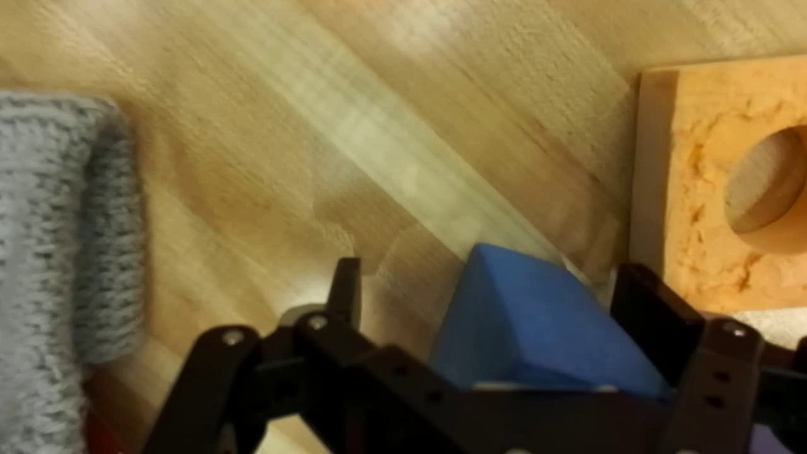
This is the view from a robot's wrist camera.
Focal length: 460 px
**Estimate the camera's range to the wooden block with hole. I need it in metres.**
0.134

